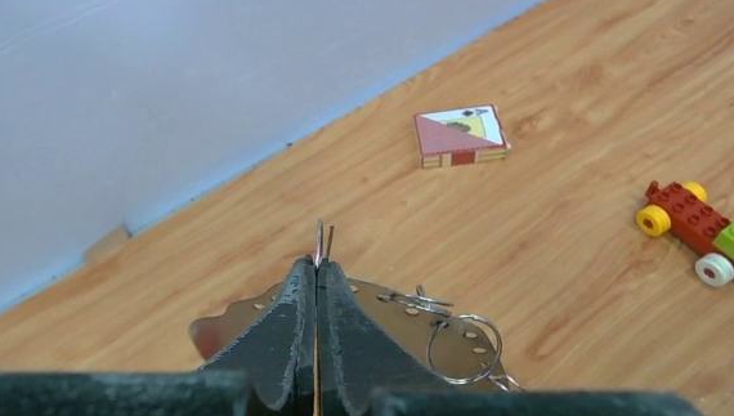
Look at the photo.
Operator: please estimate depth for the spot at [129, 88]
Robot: 49.4 cm
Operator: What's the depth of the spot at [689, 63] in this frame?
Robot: 67.4 cm
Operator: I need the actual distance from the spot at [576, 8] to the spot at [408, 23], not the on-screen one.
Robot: 25.4 cm
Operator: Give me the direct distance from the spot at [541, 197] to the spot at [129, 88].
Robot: 41.4 cm
